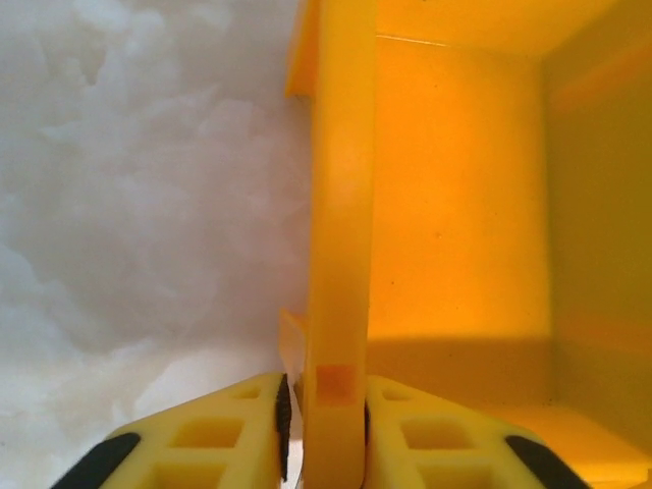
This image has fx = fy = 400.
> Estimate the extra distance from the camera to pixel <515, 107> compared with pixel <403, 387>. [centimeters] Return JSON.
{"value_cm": 8}
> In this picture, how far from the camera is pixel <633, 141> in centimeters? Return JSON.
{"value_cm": 13}
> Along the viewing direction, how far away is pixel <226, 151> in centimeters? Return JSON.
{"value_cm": 14}
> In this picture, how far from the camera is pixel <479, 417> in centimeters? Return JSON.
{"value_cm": 7}
